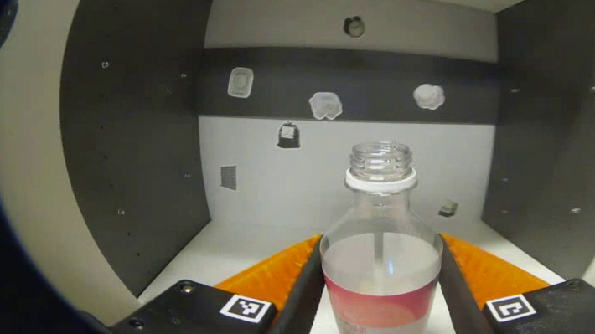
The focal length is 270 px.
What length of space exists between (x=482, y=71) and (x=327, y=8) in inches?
10.65

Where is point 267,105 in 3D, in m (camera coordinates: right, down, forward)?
(-0.047, -0.099, 0.387)

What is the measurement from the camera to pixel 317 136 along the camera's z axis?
15.37 inches

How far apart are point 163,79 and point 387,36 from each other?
1.039ft

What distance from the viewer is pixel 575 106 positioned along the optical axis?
164mm

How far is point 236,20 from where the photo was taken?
1.151 feet

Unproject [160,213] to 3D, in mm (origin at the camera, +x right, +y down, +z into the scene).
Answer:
(-180, 73, 311)

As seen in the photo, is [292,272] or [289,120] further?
[289,120]

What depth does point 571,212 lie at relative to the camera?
17.9 cm

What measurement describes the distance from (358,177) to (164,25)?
0.30 meters

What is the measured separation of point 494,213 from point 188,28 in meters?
0.58

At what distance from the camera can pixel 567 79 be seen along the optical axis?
0.17m

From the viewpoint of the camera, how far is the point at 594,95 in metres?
0.13

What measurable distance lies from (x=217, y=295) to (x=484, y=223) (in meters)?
0.47

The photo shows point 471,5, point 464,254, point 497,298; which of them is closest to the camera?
point 497,298

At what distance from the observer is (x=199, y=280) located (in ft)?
0.96

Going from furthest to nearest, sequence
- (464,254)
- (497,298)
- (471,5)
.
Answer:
(471,5), (464,254), (497,298)

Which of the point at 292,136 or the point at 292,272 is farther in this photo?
the point at 292,136

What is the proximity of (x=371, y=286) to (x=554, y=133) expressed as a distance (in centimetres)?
30.4

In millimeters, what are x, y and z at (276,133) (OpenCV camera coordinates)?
(-31, -55, 398)

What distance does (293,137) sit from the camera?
0.40 metres

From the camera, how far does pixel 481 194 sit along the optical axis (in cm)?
38.4

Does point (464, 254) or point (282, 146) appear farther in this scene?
point (282, 146)
